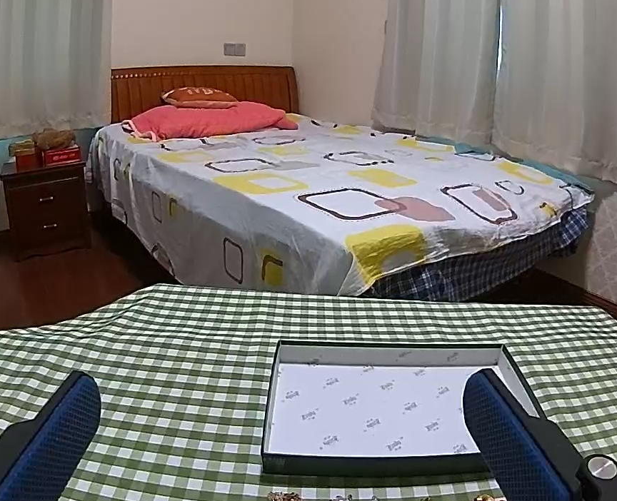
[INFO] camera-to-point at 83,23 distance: 2.00 m
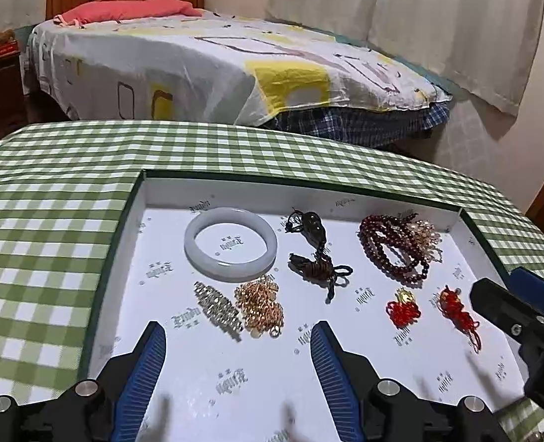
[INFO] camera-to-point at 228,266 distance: 0.20 m
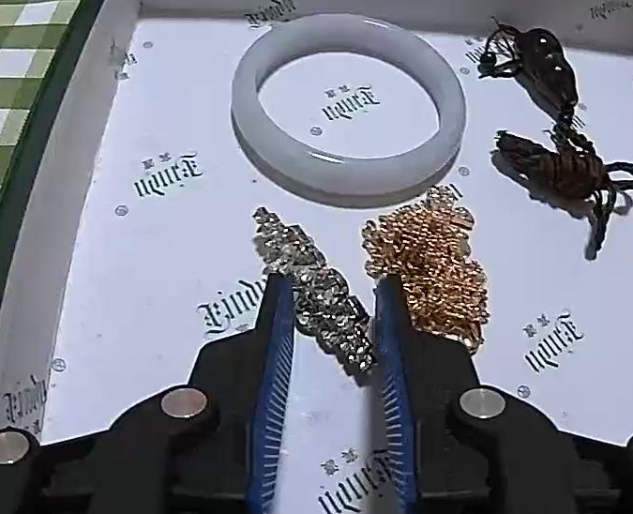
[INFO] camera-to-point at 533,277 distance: 0.14 m
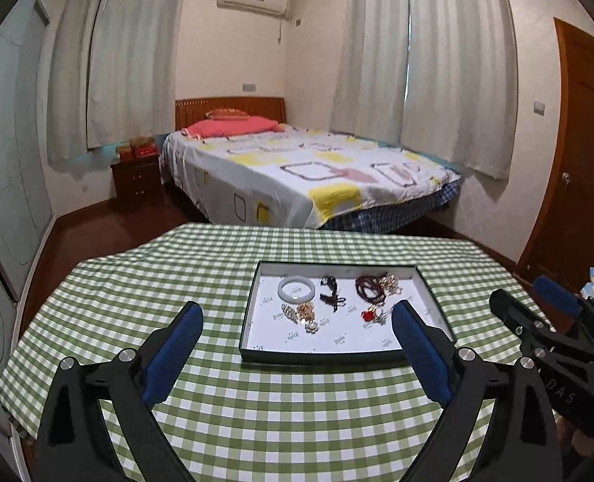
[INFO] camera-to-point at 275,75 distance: 2.54 m
